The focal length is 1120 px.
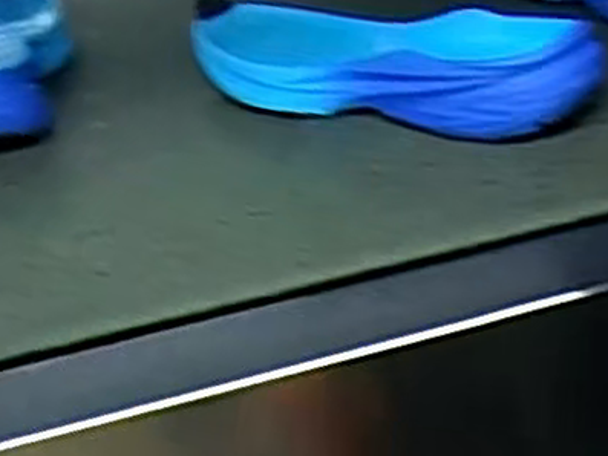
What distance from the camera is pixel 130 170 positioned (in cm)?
52.3

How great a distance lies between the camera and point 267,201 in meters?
0.470

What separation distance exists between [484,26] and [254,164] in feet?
0.426

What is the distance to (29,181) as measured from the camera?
0.536 m

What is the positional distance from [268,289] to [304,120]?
0.152 metres

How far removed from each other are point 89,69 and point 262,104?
0.523ft

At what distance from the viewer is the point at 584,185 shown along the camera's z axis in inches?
18.08

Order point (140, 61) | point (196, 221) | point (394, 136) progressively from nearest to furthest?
point (196, 221) < point (394, 136) < point (140, 61)

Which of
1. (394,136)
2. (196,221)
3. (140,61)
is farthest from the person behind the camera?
(140,61)

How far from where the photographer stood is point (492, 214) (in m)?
0.450

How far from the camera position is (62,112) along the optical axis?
0.619 meters

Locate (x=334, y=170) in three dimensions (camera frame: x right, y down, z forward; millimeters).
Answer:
(14, -25, 495)

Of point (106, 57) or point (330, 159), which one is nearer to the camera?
point (330, 159)

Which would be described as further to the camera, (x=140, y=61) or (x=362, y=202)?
(x=140, y=61)

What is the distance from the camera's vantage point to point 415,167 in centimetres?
48.9

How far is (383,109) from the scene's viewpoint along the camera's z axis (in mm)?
534

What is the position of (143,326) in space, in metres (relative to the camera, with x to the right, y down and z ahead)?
(-0.056, 0.035, 0.392)

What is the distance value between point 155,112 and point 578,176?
9.09 inches

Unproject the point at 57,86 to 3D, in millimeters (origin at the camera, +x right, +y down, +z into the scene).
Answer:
(-144, -83, 656)

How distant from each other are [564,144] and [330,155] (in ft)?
0.344

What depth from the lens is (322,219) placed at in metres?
0.457

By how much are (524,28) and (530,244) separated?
132 millimetres
